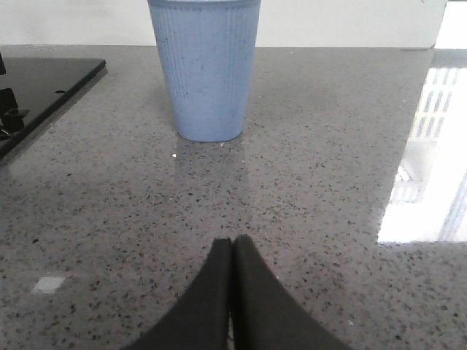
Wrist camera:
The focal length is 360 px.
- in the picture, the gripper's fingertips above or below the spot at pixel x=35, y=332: above
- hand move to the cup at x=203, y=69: left by 0.023 m; up by 0.046 m; forward by 0.157 m
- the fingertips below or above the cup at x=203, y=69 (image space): below
